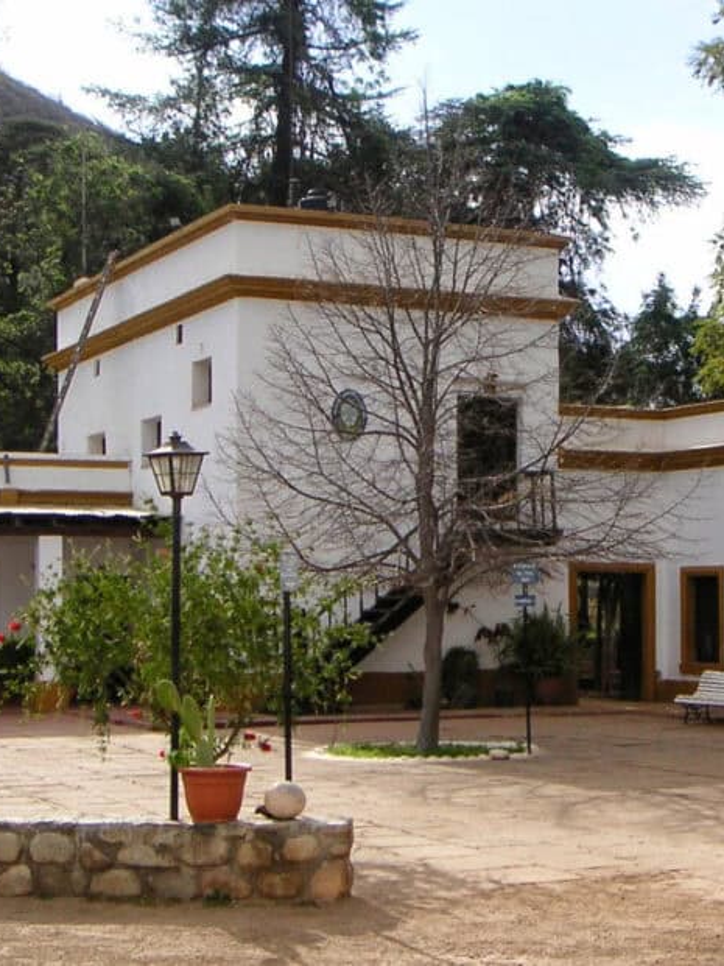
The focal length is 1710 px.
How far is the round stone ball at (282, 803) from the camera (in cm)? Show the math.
Opposite edges: (259, 805), (306, 805)
Real size: about 26.5 cm
Size in the image = 306 - 259 = 47 px
Depth = focal length * real size / size in the image = 1710 * 26.5 / 47 = 964.1 cm
